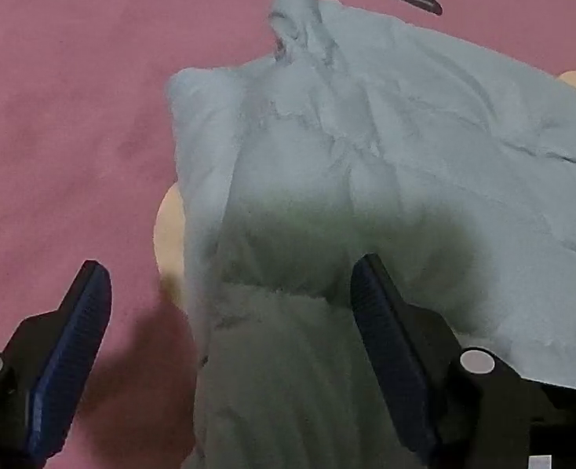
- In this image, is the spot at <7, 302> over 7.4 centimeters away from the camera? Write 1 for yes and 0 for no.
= 1
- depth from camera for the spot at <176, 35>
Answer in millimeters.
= 221
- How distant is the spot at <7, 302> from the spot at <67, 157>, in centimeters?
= 6.4
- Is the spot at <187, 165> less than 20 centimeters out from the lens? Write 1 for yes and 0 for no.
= 1
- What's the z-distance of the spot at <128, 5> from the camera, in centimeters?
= 22.1
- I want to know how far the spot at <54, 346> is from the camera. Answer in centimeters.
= 8.2
